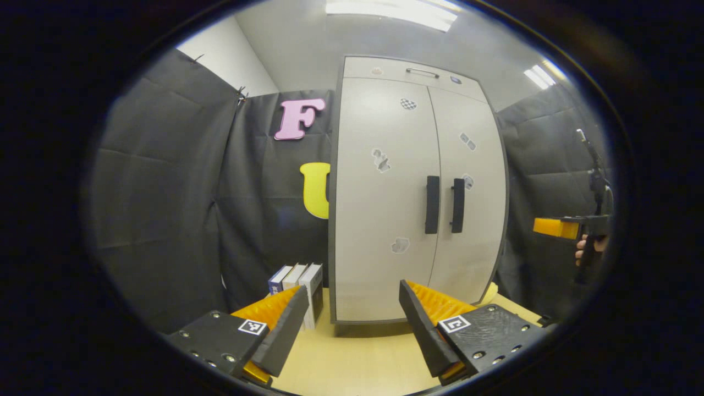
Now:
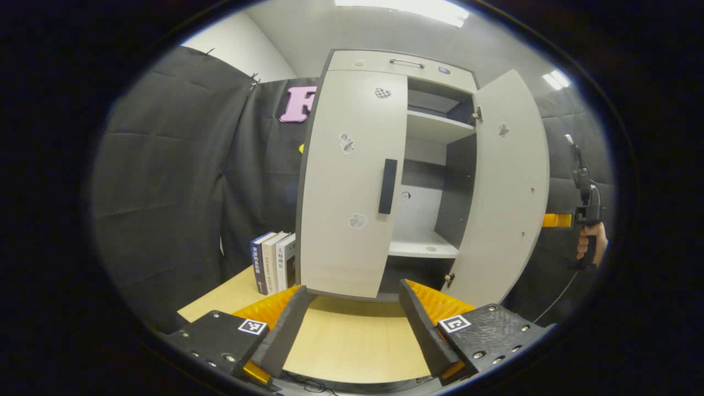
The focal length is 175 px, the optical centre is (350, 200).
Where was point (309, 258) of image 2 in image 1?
[344, 291]
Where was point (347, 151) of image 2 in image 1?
[382, 169]
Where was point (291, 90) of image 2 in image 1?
[285, 104]
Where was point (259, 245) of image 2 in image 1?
[280, 284]
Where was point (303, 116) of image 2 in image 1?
[301, 133]
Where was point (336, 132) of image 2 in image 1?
[367, 148]
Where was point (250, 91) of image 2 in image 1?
[238, 106]
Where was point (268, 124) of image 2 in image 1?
[262, 142]
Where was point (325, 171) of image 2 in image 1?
[360, 194]
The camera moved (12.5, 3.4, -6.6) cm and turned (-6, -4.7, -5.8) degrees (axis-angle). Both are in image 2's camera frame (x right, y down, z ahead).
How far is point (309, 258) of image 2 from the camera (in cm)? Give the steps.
Same point in image 1: (344, 291)
Lens distortion: too large to triangulate
Estimated depth ≈ 49.6 cm
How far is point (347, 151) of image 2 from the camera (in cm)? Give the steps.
Same point in image 1: (382, 169)
Lens distortion: too large to triangulate
Estimated depth ≈ 44.5 cm
